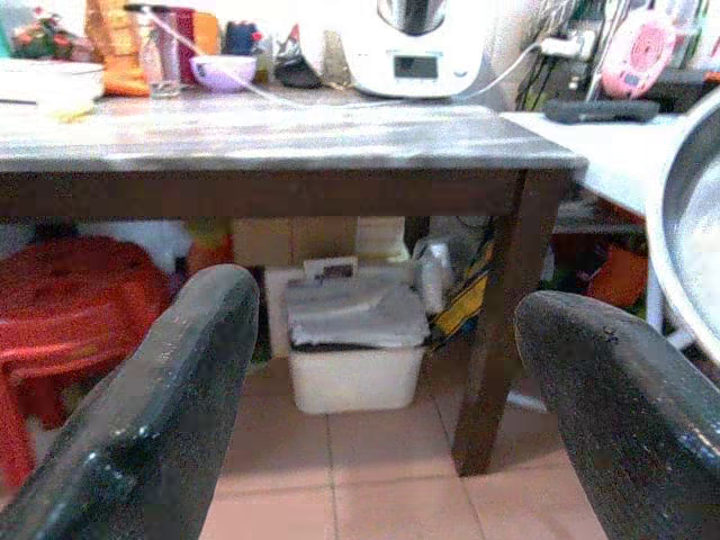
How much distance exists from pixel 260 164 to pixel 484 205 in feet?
1.004

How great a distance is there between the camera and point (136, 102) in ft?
2.661

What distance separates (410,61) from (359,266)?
0.482 meters

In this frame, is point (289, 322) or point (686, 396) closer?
point (686, 396)

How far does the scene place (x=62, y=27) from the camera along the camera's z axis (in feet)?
3.069

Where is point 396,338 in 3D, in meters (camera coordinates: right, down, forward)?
(0.067, 0.156, 0.995)

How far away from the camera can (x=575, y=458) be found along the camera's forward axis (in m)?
0.083

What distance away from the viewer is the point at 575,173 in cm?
61.4

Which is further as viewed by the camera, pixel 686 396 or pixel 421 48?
pixel 421 48

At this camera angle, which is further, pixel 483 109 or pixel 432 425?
pixel 432 425

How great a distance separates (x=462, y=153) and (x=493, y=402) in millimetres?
498

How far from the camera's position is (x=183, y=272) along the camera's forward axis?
119.0 cm

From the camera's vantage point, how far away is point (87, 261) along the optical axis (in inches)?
32.65

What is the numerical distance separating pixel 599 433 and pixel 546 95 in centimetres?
114.1

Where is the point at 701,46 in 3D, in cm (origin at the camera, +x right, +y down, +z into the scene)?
(66.7, -43.7, 90.7)

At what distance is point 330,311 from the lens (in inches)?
39.74

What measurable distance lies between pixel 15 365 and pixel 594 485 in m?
0.834

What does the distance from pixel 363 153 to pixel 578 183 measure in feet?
0.995

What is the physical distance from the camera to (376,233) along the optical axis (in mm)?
1166

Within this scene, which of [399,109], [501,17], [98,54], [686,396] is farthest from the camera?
[501,17]

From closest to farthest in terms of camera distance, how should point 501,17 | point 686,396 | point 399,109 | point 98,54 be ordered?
point 686,396, point 399,109, point 98,54, point 501,17

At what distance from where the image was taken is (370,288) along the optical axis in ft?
3.593

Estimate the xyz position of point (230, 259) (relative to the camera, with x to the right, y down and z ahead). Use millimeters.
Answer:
(-341, -19, 1142)
